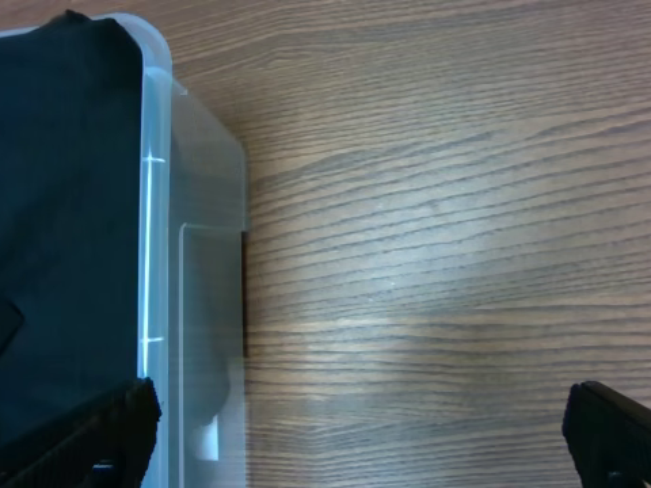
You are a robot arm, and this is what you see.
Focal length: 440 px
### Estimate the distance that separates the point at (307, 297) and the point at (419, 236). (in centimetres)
9.3 centimetres

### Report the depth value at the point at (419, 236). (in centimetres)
30.7 centimetres

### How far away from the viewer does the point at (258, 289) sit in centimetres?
33.4 centimetres

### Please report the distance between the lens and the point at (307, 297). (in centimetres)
32.4 centimetres

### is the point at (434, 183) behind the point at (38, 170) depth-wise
Yep

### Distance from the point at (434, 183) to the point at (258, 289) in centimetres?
15.1 centimetres

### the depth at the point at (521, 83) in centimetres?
29.7 centimetres

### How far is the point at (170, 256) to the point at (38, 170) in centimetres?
7.9 centimetres

